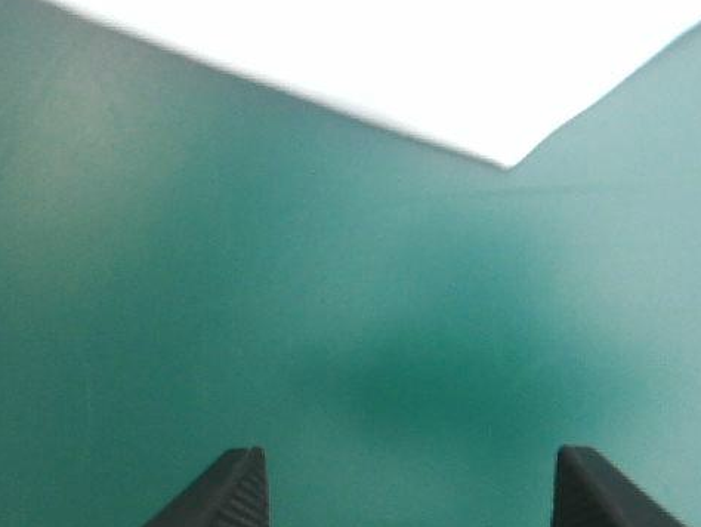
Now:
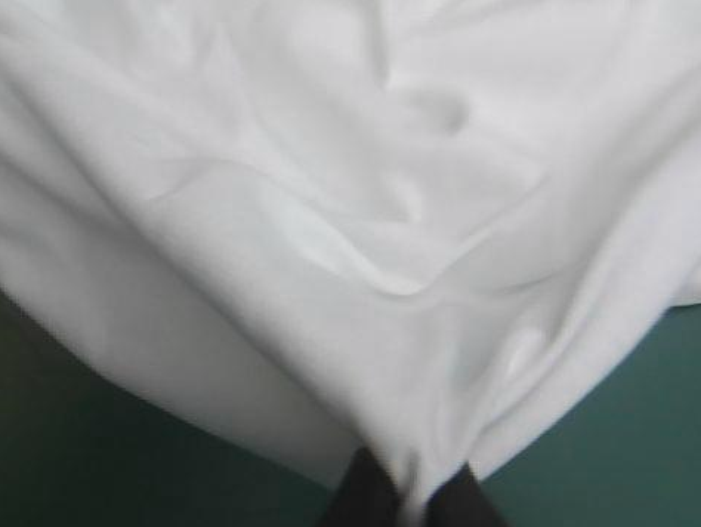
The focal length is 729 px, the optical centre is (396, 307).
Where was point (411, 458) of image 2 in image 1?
moved
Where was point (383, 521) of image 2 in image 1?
on the gripper
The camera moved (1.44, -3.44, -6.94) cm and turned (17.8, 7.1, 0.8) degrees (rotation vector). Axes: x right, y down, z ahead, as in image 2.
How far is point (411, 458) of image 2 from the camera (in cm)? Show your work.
Match in image 1: it moved, so can't triangulate
Depth ~ 11.2 cm
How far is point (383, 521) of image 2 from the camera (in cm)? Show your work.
Match in image 1: it moves with the camera, so can't triangulate
Depth ~ 9.3 cm
